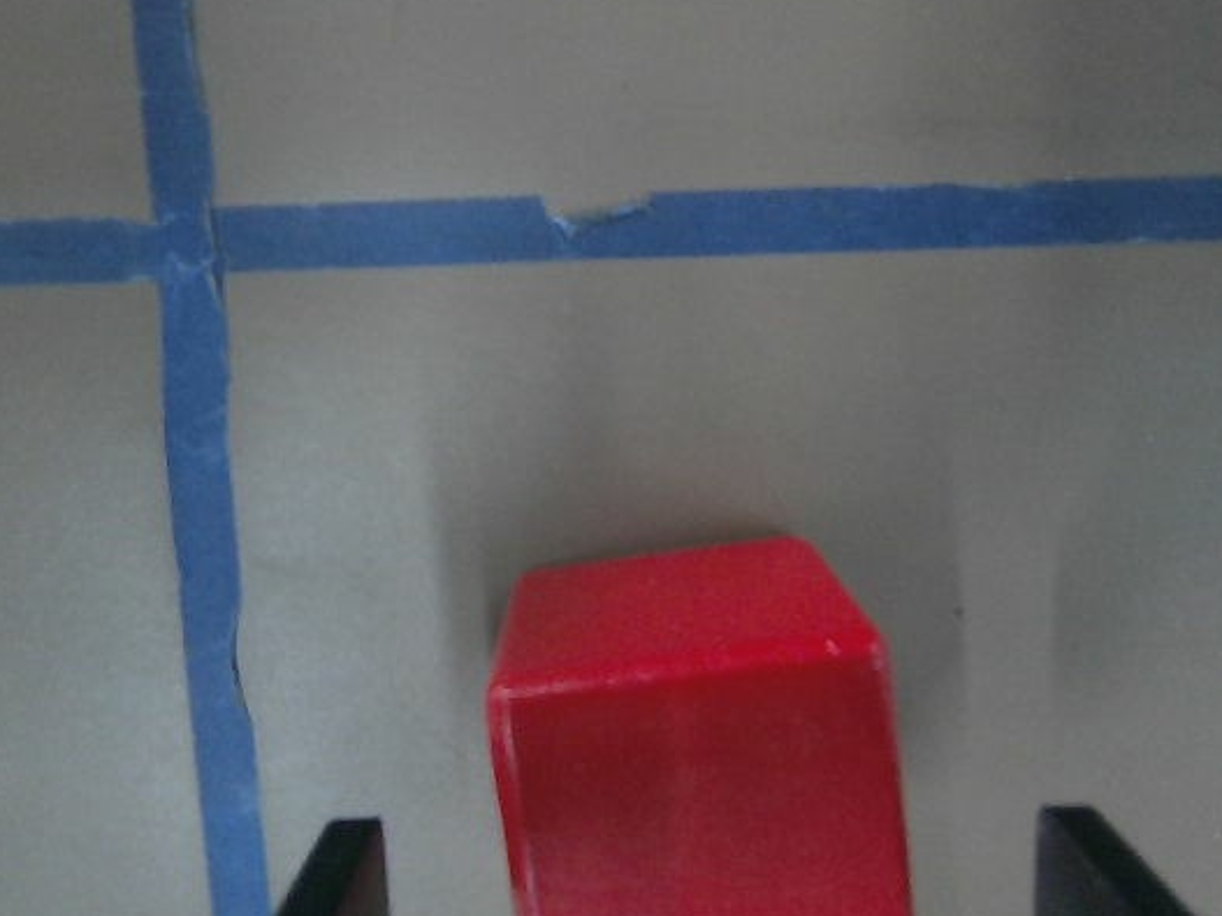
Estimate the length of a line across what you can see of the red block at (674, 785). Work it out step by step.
True size ≈ 4.7 cm
Edges: (502, 804), (897, 762)
Size in the image = √((897 - 502)² + (804 - 762)²) = 397 px
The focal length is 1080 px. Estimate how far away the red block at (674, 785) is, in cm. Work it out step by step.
Depth = focal length · true size / size in the image = 1080 · 4.7 / 397 = 12.8 cm
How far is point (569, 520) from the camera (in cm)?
17.4
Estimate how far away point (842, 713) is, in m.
0.125
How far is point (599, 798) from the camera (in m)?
0.126
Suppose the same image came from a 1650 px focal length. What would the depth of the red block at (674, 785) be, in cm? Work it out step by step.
Depth = focal length · true size / size in the image = 1650 · 4.7 / 397 = 19.5 cm
